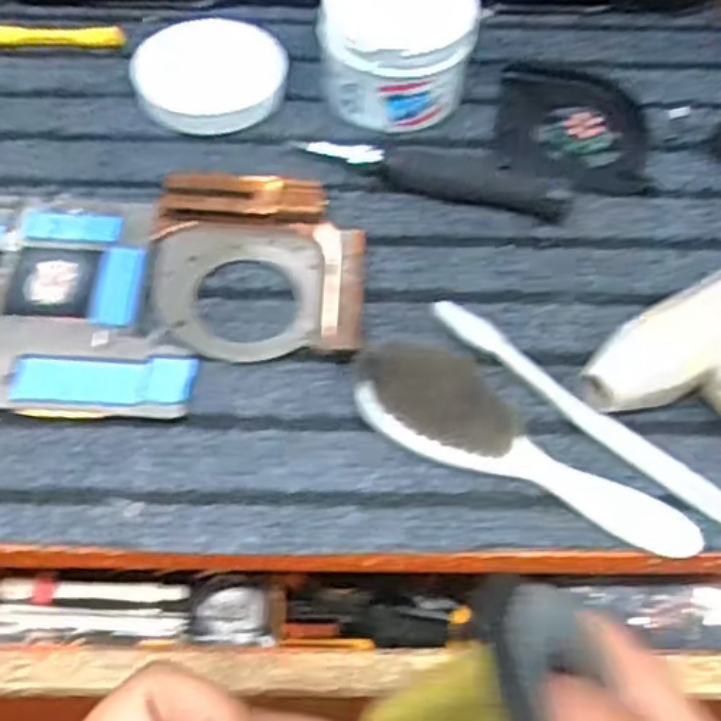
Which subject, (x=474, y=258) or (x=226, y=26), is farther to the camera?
(x=226, y=26)

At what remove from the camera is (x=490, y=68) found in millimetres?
524

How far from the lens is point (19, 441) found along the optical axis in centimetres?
36.3

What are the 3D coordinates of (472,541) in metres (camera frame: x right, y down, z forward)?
(0.045, 0.073, 0.354)

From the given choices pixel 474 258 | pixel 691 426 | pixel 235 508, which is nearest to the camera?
pixel 235 508

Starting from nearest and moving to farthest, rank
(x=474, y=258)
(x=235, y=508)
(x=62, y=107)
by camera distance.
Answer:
1. (x=235, y=508)
2. (x=474, y=258)
3. (x=62, y=107)

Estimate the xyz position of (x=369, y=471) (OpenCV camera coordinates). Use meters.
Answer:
(0.003, 0.046, 0.367)

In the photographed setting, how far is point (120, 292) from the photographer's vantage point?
40.5 cm

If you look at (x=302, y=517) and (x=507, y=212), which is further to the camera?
(x=507, y=212)

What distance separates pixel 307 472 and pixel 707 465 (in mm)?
169

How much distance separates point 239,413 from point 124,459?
52 millimetres

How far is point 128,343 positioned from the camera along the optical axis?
390mm

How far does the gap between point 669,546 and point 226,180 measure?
0.271 metres

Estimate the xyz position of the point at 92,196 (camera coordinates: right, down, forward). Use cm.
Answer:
(-13.5, -8.3, 44.4)

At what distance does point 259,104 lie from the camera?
1.597 ft

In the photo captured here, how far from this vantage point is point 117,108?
484 millimetres

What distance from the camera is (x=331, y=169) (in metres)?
0.466

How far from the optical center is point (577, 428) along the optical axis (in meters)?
0.381

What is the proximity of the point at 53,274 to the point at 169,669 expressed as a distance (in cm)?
24.1

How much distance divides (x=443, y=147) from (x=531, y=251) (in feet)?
0.251

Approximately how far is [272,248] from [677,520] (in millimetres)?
217

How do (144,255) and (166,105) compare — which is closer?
(144,255)

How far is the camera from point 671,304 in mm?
386
